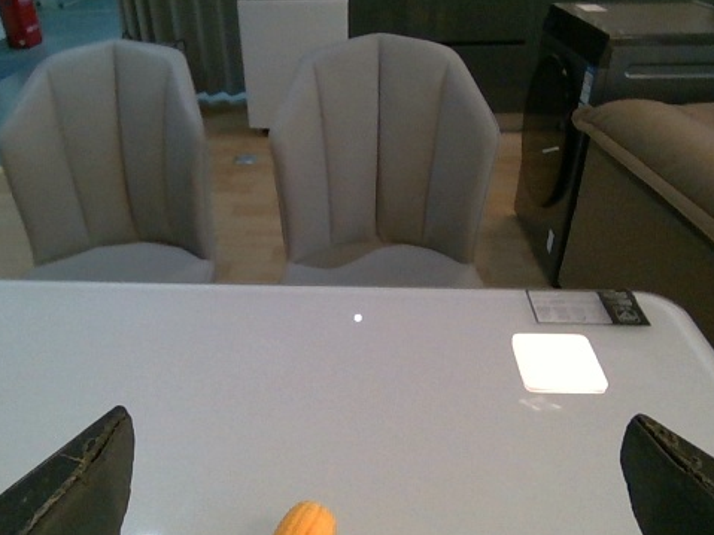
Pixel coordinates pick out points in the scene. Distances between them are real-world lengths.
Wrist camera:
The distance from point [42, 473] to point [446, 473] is 19.5 in.
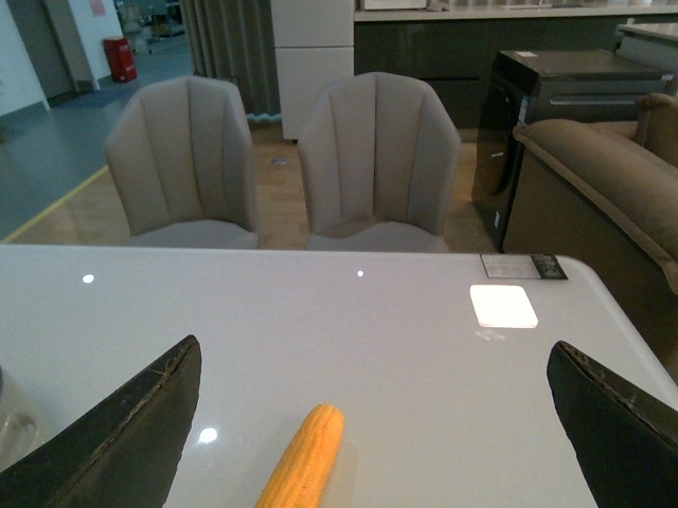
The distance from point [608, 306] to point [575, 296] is 1.9 in.
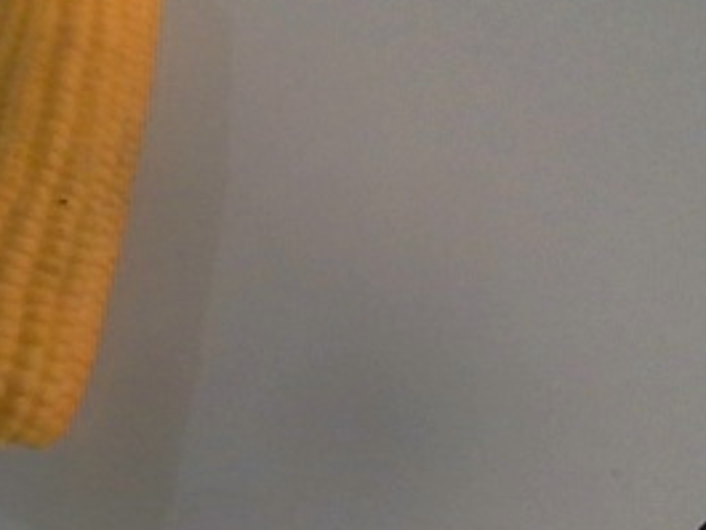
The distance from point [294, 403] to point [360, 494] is 1.2 in.
